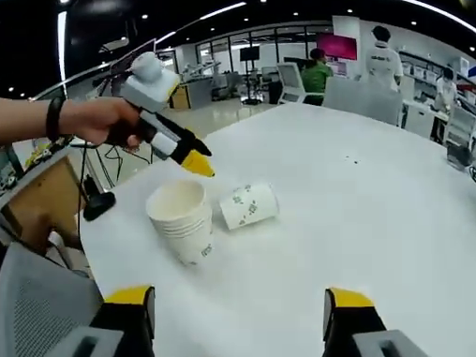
Measured along its longest side, the paper cup at (x=252, y=202) is about 8.1 cm.
From where the picture was taken, the dark computer mouse at (x=102, y=201) is about 39.8 cm away.
The real-world width of the paper cup at (x=252, y=202) is close to 5.4 cm.
The camera is separated from the monitor at (x=340, y=47) by 184.6 cm.
